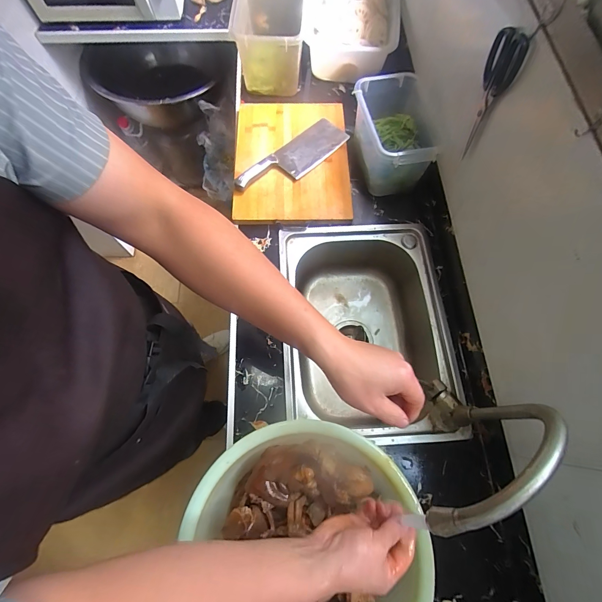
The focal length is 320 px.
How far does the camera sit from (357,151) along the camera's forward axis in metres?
0.674

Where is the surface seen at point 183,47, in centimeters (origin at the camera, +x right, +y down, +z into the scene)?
(-39.7, -85.4, 106.6)

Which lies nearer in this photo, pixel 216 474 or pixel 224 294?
pixel 224 294

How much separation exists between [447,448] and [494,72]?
56.6cm

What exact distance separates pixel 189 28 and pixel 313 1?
32.7cm

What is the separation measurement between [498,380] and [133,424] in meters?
0.526

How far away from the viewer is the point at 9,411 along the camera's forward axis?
0.650 feet

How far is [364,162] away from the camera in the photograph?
2.181 feet

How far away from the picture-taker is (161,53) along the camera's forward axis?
108.1cm

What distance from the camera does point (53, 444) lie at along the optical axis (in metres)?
0.221

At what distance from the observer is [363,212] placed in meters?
0.696

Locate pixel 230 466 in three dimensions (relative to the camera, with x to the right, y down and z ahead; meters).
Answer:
(-0.099, 0.234, 0.444)

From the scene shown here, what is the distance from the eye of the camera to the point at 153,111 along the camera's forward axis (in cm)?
109.4

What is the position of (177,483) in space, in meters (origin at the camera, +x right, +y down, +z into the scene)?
(-0.436, 0.647, 1.117)

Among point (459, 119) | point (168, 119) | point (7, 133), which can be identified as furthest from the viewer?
point (168, 119)

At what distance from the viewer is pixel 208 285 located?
32.1 cm

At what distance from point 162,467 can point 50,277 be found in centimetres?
50.4

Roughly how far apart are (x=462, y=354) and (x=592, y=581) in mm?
323

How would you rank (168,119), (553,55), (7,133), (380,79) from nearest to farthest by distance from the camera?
(7,133) → (553,55) → (380,79) → (168,119)

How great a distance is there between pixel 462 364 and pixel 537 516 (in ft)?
0.788

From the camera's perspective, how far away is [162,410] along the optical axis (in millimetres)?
435

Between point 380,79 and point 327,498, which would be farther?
point 380,79

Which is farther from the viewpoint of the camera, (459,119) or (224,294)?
(459,119)
